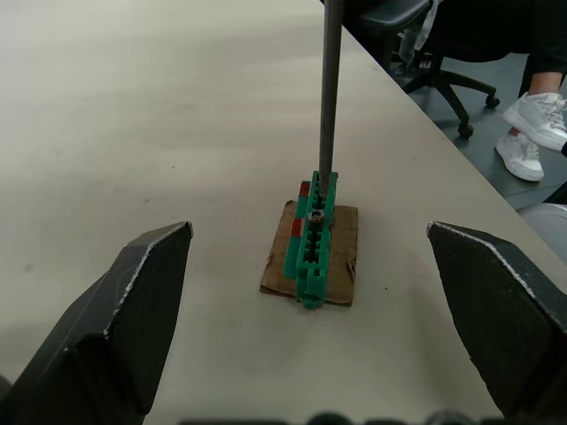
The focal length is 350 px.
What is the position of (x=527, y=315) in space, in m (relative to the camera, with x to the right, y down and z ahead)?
(0.044, 0.019, 0.061)

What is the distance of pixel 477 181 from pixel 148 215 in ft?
0.434

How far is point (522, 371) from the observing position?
0.062 meters

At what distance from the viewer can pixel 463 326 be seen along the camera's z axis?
8.0 cm

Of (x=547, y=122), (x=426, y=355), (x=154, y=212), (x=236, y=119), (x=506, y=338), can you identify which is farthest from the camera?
(x=547, y=122)

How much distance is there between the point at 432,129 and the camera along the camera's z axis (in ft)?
0.562

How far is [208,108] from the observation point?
0.640ft

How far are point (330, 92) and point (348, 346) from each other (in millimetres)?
67

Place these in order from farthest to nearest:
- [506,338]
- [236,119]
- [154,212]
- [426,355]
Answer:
[236,119]
[154,212]
[426,355]
[506,338]

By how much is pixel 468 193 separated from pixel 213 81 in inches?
6.48

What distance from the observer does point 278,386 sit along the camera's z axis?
8.8cm

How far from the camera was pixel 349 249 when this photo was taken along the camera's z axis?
0.375 ft

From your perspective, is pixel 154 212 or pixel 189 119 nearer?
pixel 154 212

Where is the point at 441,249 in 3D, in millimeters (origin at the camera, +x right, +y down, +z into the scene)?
(42, 10, 92)

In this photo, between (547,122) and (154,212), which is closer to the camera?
(154,212)

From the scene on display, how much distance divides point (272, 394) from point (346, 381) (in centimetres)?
1.9

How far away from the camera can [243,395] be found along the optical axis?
87mm

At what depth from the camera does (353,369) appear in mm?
91

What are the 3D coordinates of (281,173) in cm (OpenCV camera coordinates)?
(-0.1, -1.6, 14.9)

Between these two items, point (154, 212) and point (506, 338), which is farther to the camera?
point (154, 212)

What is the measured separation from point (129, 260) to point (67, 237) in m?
0.073

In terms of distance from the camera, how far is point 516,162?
106.0 cm

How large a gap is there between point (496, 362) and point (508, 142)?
127.0 cm
